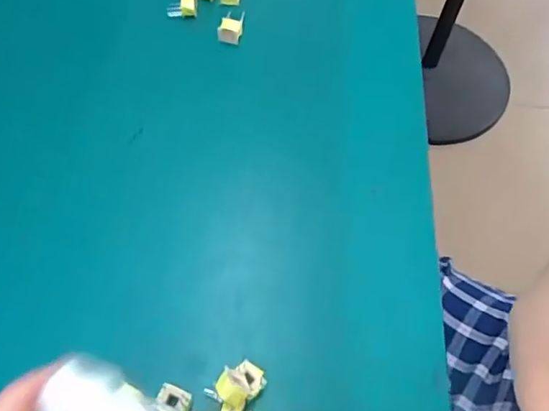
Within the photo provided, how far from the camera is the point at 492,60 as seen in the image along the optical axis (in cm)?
134.7

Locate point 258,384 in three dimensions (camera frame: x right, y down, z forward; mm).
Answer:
(-8, 91, 283)

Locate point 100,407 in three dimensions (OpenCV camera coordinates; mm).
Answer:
(-50, 58, 157)

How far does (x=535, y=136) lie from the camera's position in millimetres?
1333

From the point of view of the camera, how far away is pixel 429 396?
0.295 m

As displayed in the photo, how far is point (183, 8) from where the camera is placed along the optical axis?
419 mm

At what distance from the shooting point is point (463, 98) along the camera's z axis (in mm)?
1303

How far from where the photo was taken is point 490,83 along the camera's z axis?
4.306 feet

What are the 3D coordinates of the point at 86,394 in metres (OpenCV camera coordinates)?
(-0.055, 0.055, 0.158)

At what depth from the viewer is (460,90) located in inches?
51.45

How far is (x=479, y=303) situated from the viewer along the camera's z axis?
0.498 metres

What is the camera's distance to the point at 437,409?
29.0 centimetres
